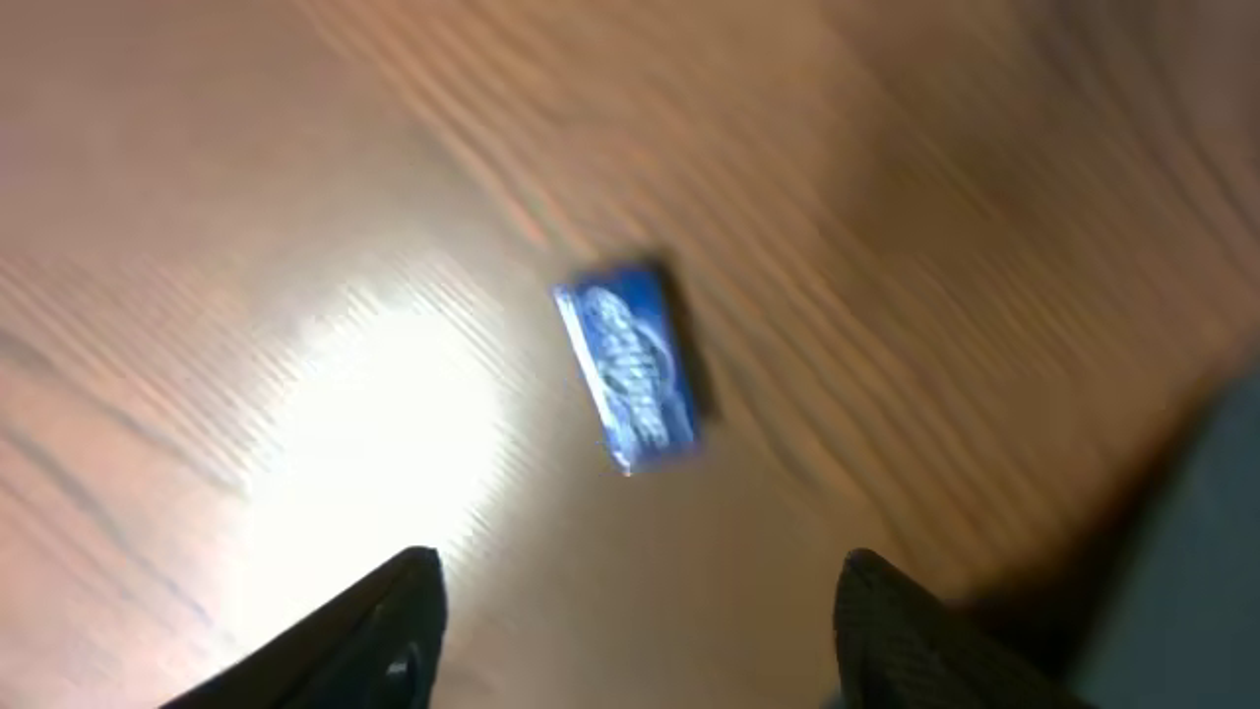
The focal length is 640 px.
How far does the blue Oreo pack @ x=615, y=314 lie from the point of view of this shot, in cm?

25.4 centimetres.

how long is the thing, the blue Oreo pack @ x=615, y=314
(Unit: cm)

7.9 centimetres.

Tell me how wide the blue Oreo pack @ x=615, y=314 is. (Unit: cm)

3.9 centimetres.

